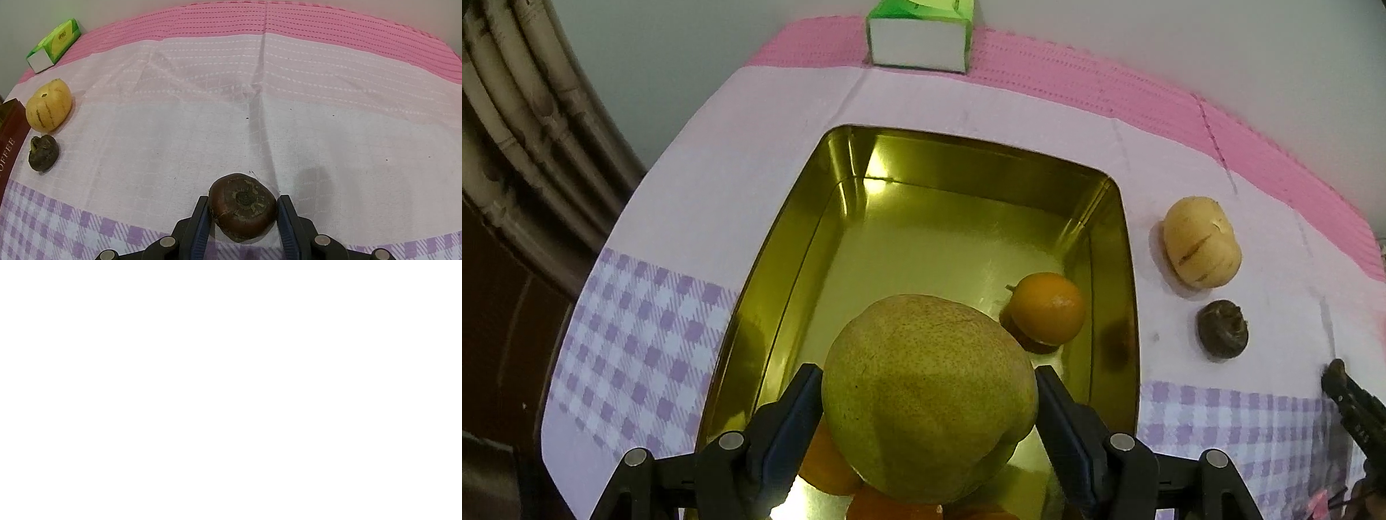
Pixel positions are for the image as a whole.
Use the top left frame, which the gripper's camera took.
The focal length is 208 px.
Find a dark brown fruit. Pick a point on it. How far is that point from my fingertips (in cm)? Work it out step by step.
Where the fingertips would meet: at (244, 205), depth ~ 12.9 cm
Dark brown fruit: at (243, 211), depth ~ 9.9 cm
Ahead = object depth - fingertip depth = 9.9 - 12.9 = -3.0 cm
Right of the fingertips ~ -0.1 cm
Down from the fingertips ~ -0.6 cm
Straight-line distance = sqrt(ahead**2 + right**2 + down**2) = sqrt((-3.0)**2 + (-0.1)**2 + (-0.6)**2) = 3.1 cm
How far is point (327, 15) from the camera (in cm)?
27.0
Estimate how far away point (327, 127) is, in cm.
14.7
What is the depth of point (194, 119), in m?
0.156
